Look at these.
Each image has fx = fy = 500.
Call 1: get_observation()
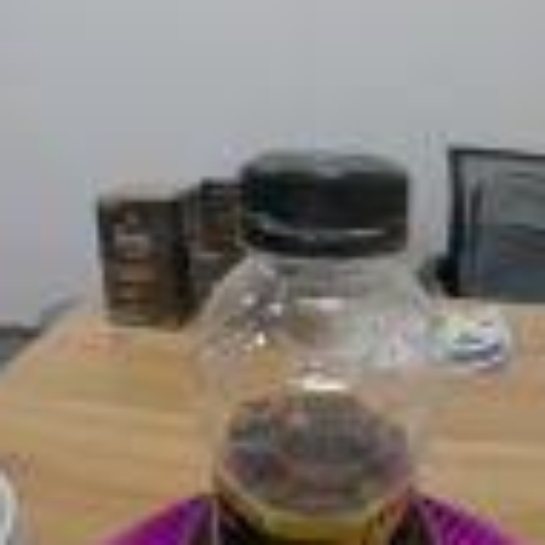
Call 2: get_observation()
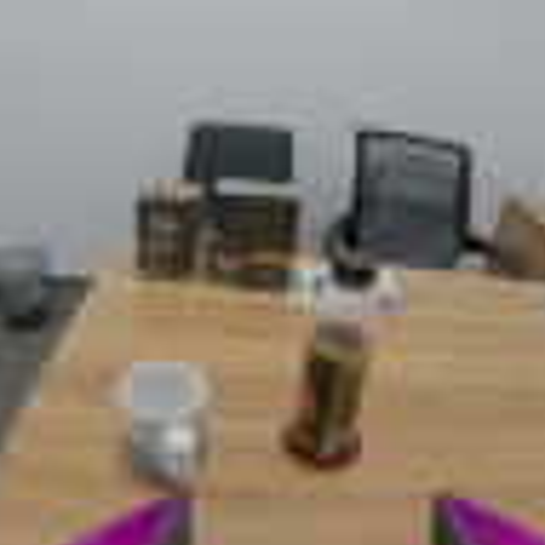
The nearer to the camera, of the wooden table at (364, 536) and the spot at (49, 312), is the wooden table at (364, 536).
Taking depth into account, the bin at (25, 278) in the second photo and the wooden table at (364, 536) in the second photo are 1.76 metres apart.
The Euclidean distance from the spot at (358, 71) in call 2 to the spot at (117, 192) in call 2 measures 1.08 metres.
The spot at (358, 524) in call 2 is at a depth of 0.44 metres.
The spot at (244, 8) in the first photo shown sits 1.54 metres from the camera.
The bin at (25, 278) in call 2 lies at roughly 1.81 metres from the camera.
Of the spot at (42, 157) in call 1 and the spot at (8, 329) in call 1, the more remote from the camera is the spot at (8, 329) in call 1.
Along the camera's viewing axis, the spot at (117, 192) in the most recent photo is 2.02 metres out.
